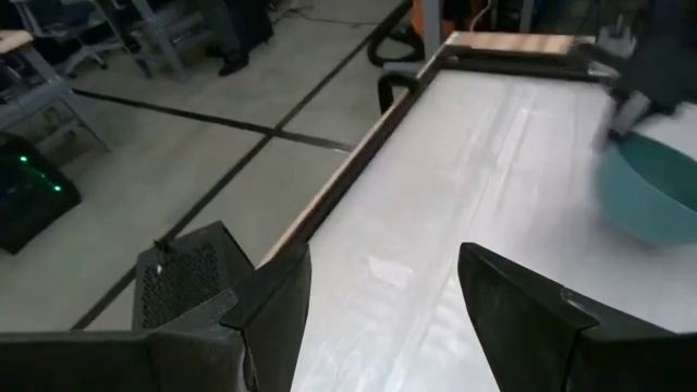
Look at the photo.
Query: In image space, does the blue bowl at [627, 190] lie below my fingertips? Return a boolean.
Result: False.
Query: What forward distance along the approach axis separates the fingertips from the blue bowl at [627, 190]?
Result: Estimated 24.1 cm.
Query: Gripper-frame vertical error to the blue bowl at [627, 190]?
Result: Shift 5.7 cm down.
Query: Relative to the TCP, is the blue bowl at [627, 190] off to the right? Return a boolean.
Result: True
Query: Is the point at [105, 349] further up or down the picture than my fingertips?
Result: In the picture, the point at [105, 349] appears further down.
